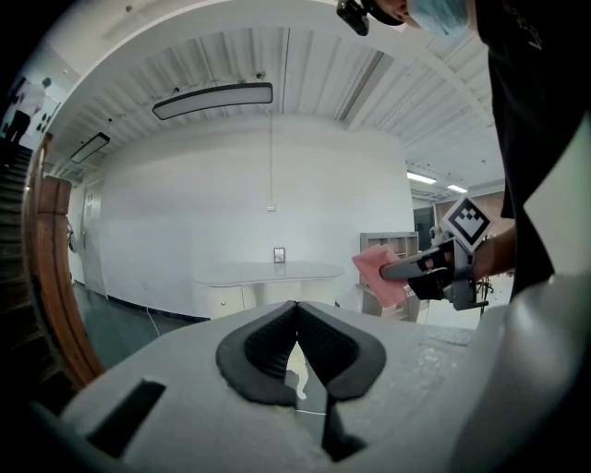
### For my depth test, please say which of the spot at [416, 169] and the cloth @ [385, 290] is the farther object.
spot at [416, 169]

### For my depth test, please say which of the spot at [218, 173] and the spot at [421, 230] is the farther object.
spot at [421, 230]

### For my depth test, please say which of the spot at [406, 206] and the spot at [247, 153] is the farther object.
spot at [406, 206]

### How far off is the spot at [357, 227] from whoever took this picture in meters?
1.52

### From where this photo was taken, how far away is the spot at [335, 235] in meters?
1.49

